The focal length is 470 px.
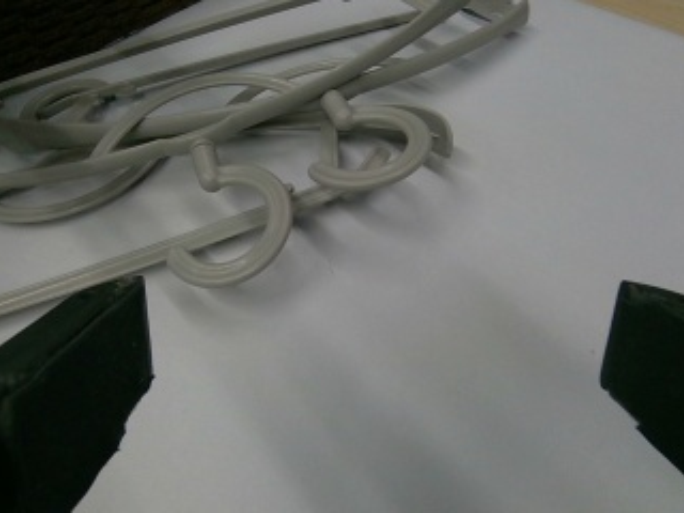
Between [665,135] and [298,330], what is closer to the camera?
[298,330]

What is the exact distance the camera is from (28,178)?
0.855ft

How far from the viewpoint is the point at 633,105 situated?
0.937 feet

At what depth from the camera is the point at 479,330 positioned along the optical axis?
0.680 feet

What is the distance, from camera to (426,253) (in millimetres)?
232

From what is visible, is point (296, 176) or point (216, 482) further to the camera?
point (296, 176)

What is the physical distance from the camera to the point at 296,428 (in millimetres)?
187

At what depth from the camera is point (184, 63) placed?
1.116ft

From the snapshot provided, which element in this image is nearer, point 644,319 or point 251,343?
point 644,319

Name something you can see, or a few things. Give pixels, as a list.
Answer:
- hanger hooks (242, 251)

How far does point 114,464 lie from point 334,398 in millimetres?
92

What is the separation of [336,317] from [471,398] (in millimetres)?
67

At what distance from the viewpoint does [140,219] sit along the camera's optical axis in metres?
0.254

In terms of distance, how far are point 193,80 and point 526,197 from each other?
222 millimetres

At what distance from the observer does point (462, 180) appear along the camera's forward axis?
258 mm

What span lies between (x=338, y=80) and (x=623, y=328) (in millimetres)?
216

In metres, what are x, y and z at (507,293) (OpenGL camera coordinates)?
(0.076, -0.017, -0.217)

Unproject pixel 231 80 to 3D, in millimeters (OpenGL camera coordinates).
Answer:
(-71, 114, -296)
